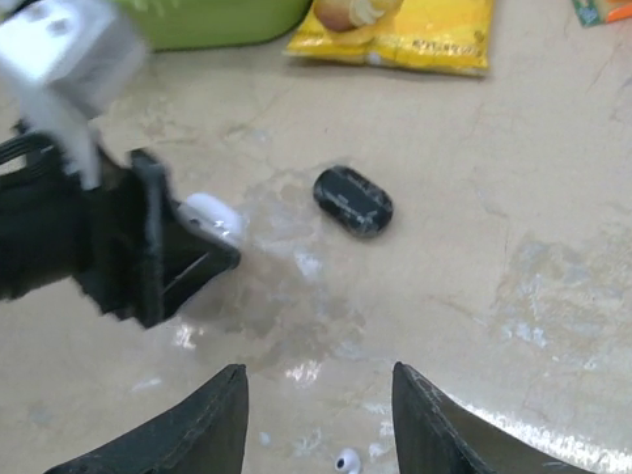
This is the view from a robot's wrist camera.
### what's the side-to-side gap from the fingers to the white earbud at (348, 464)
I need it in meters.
Around 0.018 metres right.

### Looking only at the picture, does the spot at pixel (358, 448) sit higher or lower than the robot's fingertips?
In the picture, the spot at pixel (358, 448) appears lower than the robot's fingertips.

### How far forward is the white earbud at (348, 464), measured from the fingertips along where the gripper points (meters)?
Close to 0.054 metres.

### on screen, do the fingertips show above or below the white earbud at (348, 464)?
In the 2D image, the fingertips are above the white earbud at (348, 464).

